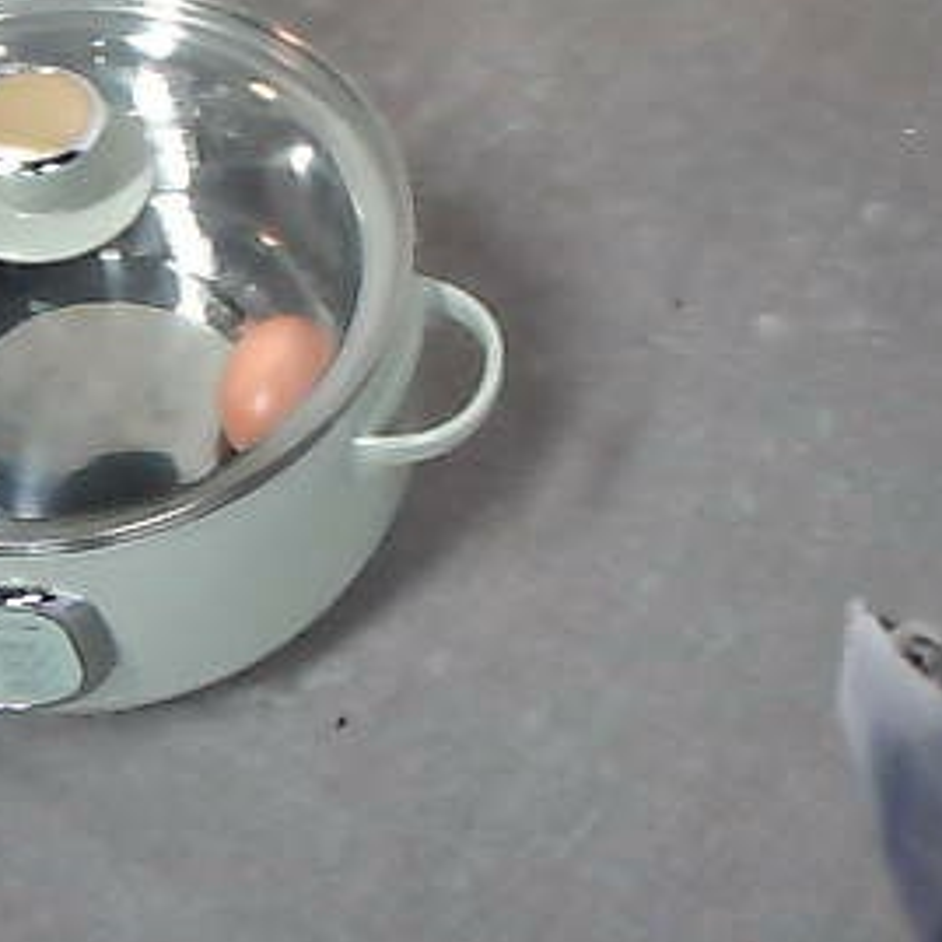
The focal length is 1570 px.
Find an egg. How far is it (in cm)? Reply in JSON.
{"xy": [278, 362], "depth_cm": 55.8}
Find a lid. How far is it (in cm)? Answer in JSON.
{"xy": [183, 204], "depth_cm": 60.9}
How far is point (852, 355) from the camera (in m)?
0.663
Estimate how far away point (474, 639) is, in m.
0.585
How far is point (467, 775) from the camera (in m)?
0.555
